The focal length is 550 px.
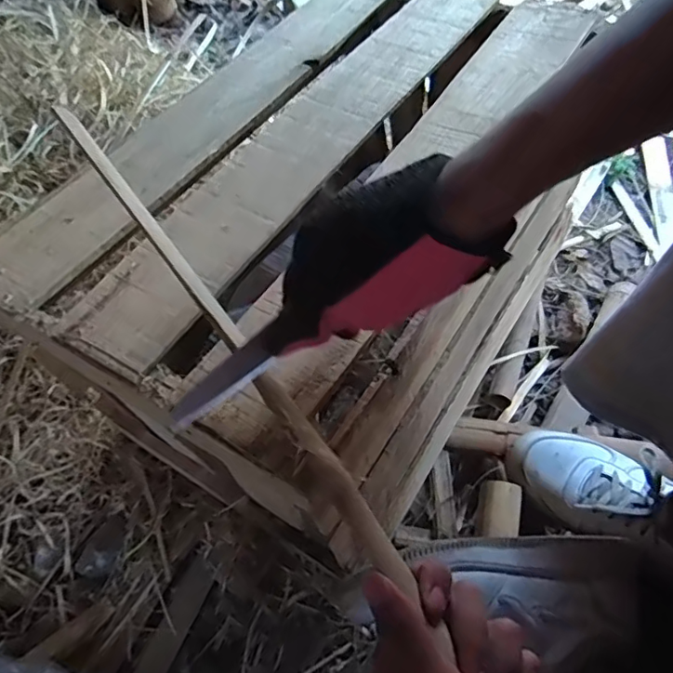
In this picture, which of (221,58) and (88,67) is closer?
(88,67)

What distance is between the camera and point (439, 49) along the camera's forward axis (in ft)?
1.870

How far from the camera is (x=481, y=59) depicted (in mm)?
558

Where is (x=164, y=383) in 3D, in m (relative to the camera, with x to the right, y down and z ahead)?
(-0.118, 0.032, 0.389)

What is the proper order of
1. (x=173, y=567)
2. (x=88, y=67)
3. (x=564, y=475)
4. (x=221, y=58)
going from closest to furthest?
(x=564, y=475) → (x=173, y=567) → (x=88, y=67) → (x=221, y=58)

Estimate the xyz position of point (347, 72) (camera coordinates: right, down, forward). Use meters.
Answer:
(0.012, -0.276, 0.567)

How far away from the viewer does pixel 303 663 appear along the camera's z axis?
63.6 centimetres

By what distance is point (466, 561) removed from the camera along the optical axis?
47.7 cm

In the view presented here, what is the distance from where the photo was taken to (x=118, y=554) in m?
0.683

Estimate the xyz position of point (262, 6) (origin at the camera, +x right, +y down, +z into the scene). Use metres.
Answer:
(-0.177, -0.806, 1.334)

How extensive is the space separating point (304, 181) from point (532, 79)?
0.818ft

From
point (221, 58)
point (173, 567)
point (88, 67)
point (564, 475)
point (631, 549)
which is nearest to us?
point (631, 549)

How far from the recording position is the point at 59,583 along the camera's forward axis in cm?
68.2

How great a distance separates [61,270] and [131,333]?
0.335ft

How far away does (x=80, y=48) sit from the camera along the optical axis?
104.2cm

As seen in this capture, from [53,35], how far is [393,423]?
1.044 m

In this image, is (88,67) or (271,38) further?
(88,67)

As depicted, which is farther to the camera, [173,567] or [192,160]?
[173,567]

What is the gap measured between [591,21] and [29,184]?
81.6cm

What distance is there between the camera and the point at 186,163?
519mm

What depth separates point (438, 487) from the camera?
2.218 feet

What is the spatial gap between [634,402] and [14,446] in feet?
2.381

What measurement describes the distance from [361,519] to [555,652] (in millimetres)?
274
